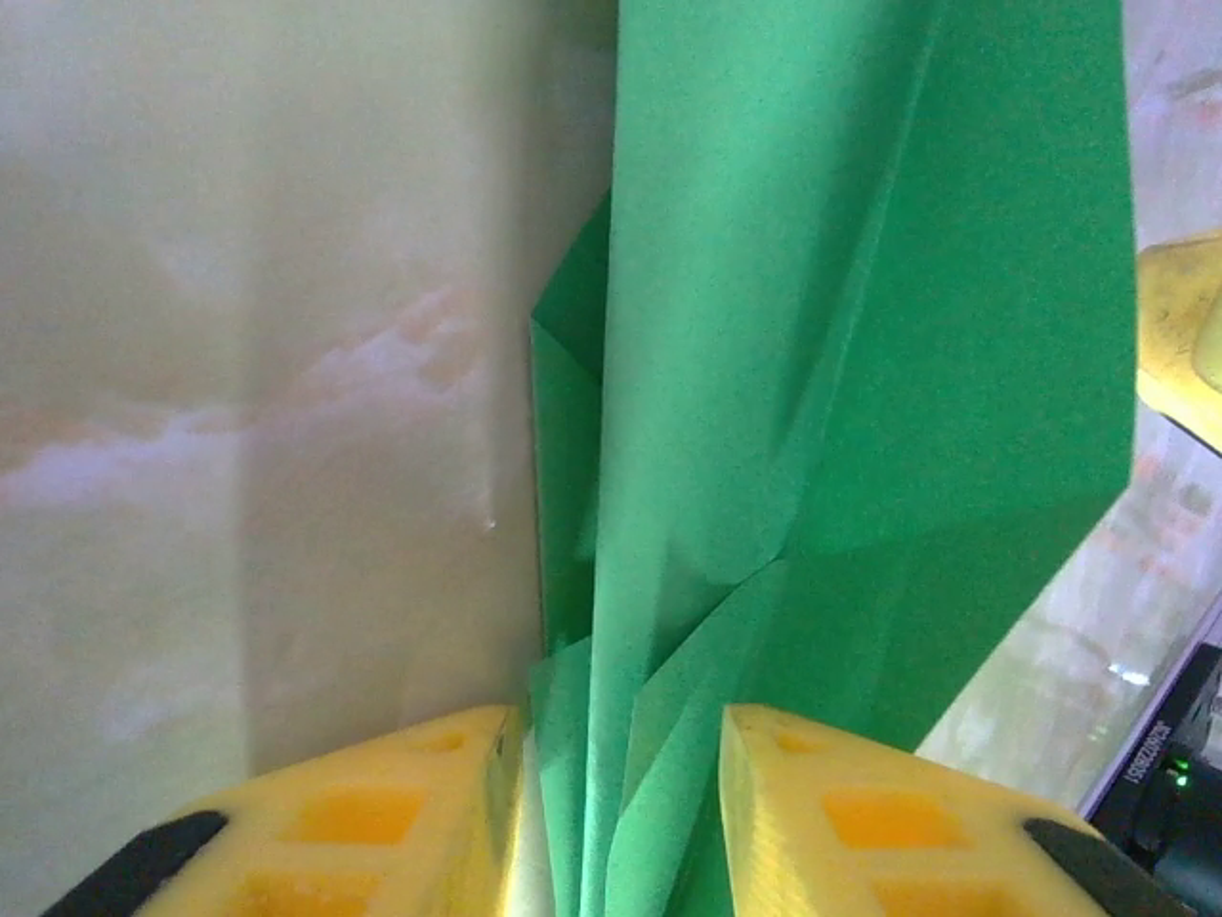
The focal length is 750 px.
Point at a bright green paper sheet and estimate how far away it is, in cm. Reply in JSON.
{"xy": [860, 383], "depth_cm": 10.1}
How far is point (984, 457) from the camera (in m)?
0.093
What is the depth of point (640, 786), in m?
0.103
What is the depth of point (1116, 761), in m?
0.332
